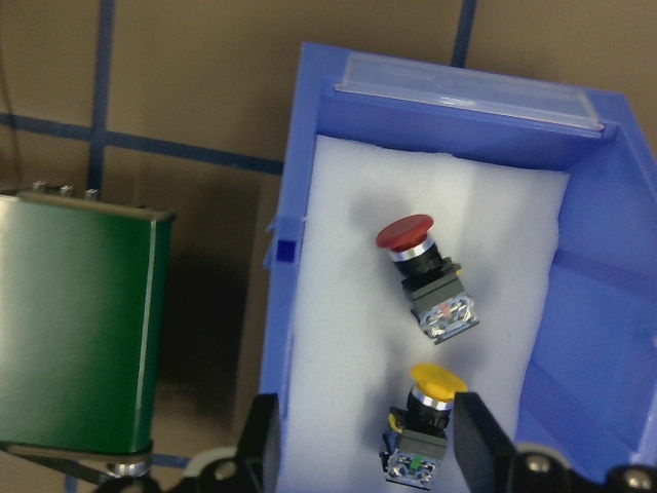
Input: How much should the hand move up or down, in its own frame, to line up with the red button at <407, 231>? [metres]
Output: Move 0.052 metres up.
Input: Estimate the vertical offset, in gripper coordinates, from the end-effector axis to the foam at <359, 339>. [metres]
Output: You'd move 0.026 metres down.
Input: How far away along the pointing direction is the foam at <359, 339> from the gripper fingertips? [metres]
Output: 0.170 metres.
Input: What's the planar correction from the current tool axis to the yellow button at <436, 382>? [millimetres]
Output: You'd move 57 millimetres right and 48 millimetres down.
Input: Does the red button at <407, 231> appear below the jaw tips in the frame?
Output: No.
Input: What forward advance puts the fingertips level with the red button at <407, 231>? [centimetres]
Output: About 13.6 centimetres, forward only.
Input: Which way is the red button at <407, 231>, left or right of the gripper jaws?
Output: Confirmed: right.
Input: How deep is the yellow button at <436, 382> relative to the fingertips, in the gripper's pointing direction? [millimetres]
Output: 148 millimetres.
